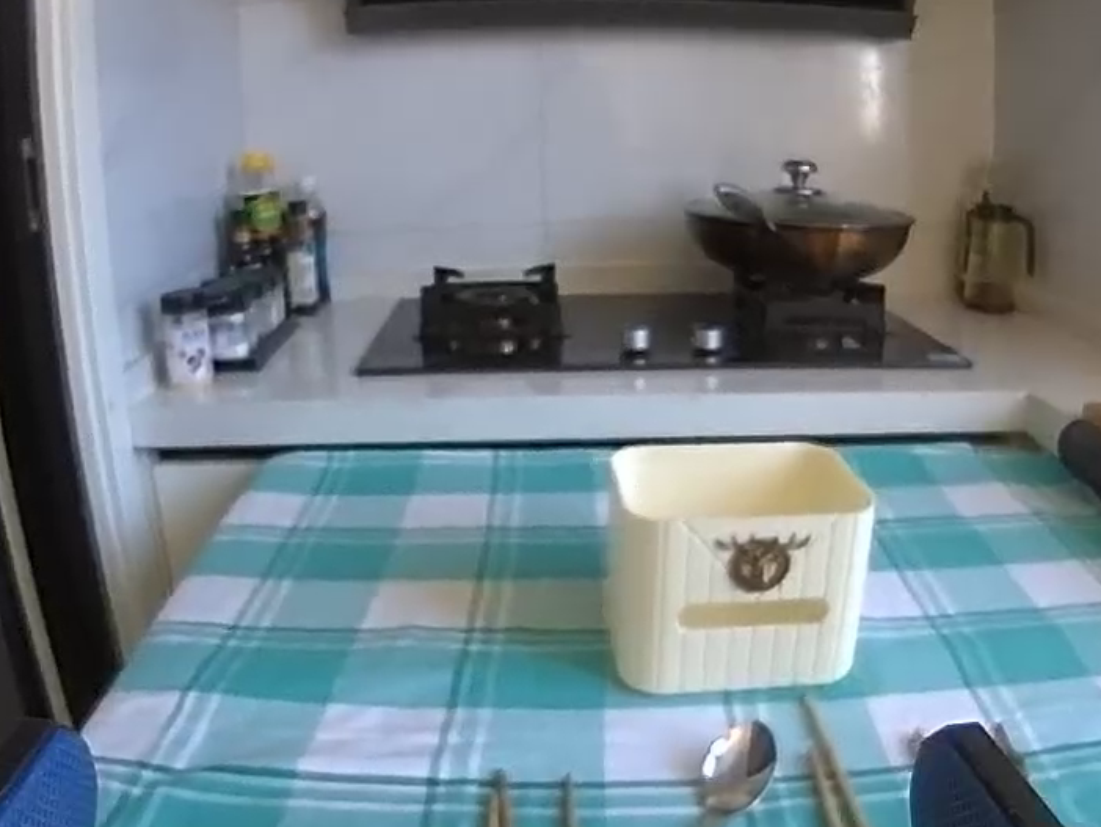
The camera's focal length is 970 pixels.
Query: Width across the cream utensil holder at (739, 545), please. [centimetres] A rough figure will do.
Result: 16
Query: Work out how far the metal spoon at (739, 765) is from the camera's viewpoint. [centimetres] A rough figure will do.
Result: 51
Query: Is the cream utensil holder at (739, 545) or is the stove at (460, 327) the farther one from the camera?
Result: stove
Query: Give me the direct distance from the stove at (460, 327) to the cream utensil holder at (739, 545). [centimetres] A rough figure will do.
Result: 73
